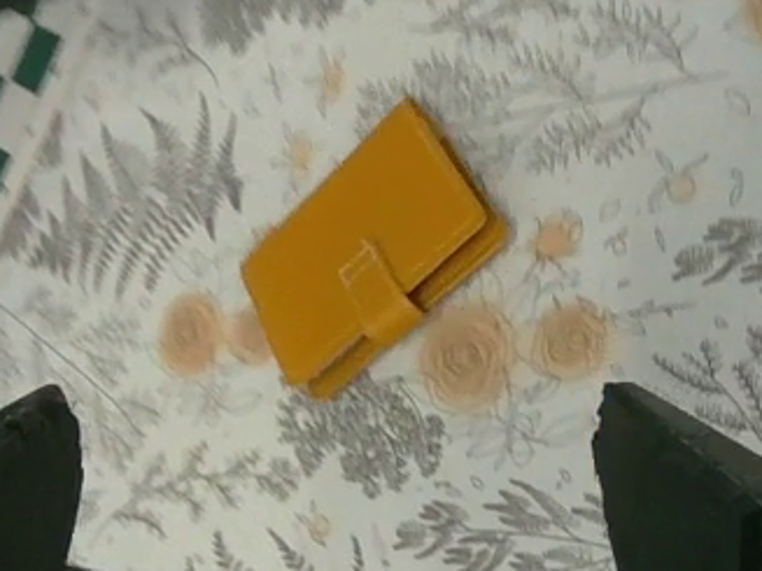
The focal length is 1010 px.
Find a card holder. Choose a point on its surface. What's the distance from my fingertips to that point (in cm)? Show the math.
Where the fingertips would meet: pixel (337, 408), depth ≈ 14.9 cm
Card holder: pixel (392, 231), depth ≈ 38.8 cm
Forward = object depth − fingertip depth = 38.8 − 14.9 = 23.9 cm
Right of the fingertips ≈ 2.0 cm
Down from the fingertips ≈ -3.8 cm
Distance = √(forward² + right² + down²) = √(23.9² + 2.0² + (-3.8)²) = 24.3 cm
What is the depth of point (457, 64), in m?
0.408
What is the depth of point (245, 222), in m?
0.461
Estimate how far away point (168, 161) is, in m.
0.500
